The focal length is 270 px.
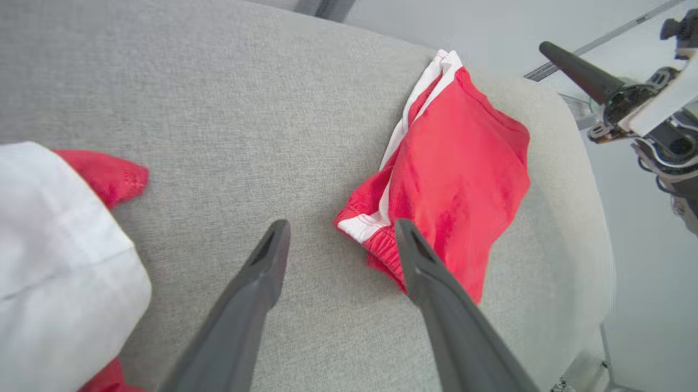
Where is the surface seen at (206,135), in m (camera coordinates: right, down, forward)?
(-0.093, -0.035, 0.174)

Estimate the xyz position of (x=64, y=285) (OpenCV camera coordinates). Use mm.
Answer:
(-112, 38, 99)

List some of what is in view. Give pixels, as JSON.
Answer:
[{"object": "garment", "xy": [463, 179]}]

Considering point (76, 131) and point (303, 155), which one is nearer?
point (76, 131)

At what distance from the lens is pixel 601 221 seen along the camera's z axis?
0.52 m

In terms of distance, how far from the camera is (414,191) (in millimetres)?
201

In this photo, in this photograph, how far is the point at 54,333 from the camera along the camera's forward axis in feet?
0.29

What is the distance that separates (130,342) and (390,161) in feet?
0.70

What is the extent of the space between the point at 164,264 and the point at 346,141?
154mm

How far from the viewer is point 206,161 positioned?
0.17 m

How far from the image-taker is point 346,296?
19.5cm

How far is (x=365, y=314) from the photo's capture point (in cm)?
20.0

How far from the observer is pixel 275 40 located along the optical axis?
0.23 m

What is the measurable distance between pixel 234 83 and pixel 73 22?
0.10 m

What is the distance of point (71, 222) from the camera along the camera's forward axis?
107 mm

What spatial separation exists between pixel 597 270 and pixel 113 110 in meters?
0.69

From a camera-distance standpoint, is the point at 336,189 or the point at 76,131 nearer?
the point at 76,131

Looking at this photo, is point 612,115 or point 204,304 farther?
point 612,115
